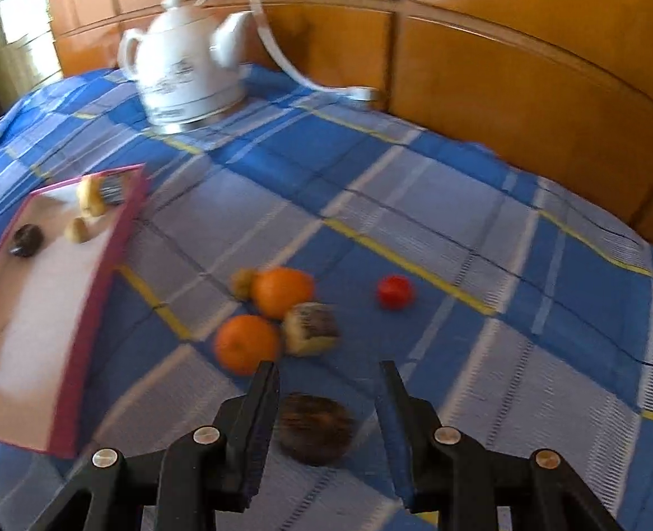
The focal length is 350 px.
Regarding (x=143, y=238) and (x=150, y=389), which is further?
(x=143, y=238)

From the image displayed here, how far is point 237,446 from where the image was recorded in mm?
72

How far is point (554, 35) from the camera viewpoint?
0.25 metres

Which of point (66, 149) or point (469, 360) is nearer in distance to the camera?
point (469, 360)

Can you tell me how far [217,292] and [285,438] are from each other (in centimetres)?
13.3

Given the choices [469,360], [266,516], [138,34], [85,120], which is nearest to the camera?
[266,516]

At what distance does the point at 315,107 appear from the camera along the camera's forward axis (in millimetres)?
447

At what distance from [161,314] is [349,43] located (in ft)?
1.39

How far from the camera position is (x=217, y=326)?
24.4 centimetres

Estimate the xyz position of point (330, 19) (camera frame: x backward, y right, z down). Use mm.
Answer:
(-401, 5, -353)

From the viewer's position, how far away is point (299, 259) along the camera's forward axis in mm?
284

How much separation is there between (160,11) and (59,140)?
0.36m

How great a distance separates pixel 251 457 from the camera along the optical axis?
0.07 m

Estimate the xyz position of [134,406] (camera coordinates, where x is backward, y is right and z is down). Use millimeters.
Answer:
(-195, -132, 96)

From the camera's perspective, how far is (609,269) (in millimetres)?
274

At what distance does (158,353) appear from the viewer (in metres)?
0.22

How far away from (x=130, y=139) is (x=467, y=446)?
53.9 centimetres

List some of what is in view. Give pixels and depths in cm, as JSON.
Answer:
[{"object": "small tan fruit", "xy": [242, 282], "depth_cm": 24.7}, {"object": "dark round fruit", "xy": [315, 428], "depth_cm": 17.6}, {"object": "checked cloth", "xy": [530, 279], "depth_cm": 26.9}]
